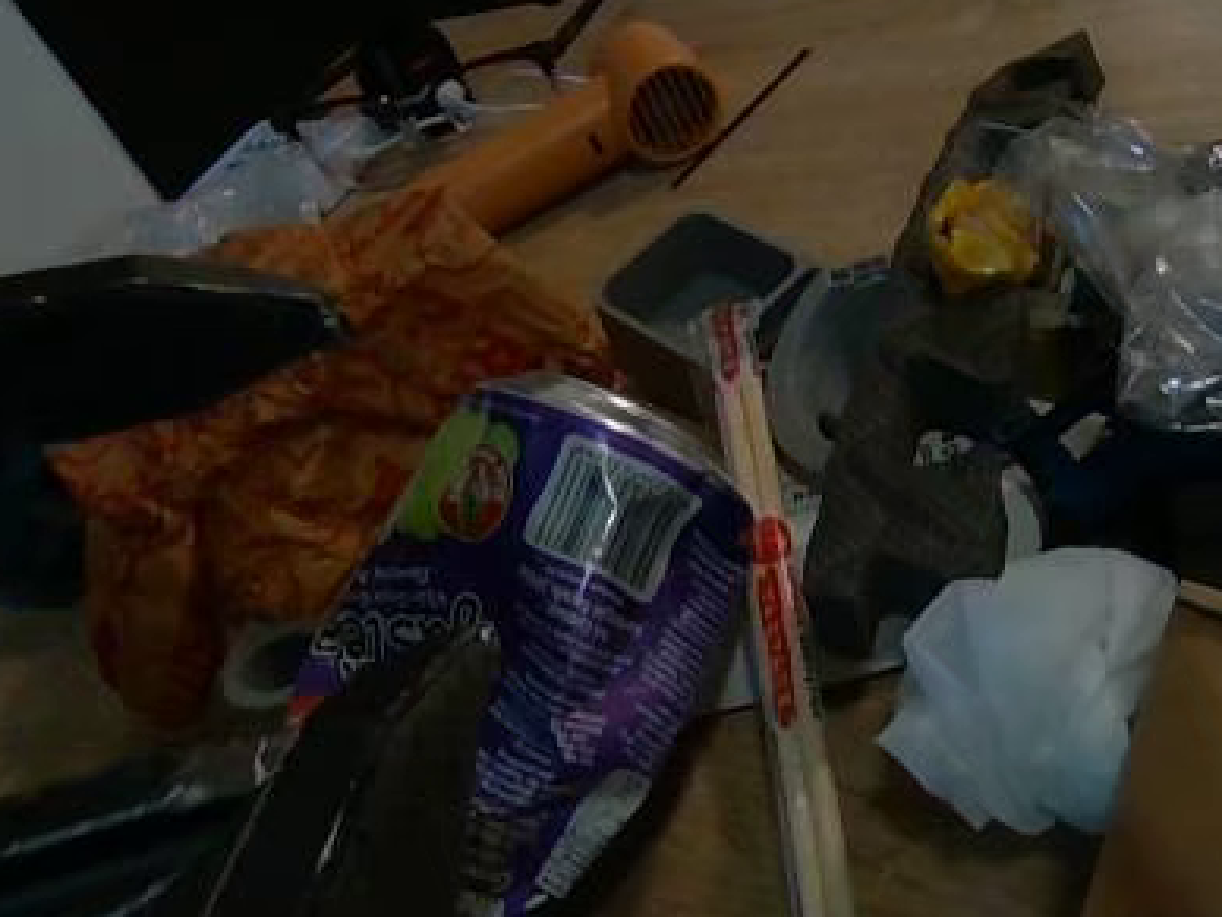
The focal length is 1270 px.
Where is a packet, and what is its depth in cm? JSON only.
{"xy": [527, 622], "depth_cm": 21.6}
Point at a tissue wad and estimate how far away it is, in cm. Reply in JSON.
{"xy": [1028, 688], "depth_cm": 19.0}
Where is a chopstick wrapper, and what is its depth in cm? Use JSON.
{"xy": [798, 776], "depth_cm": 22.1}
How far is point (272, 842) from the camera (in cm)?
7.3
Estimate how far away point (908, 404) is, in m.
0.25
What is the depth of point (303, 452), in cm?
29.5
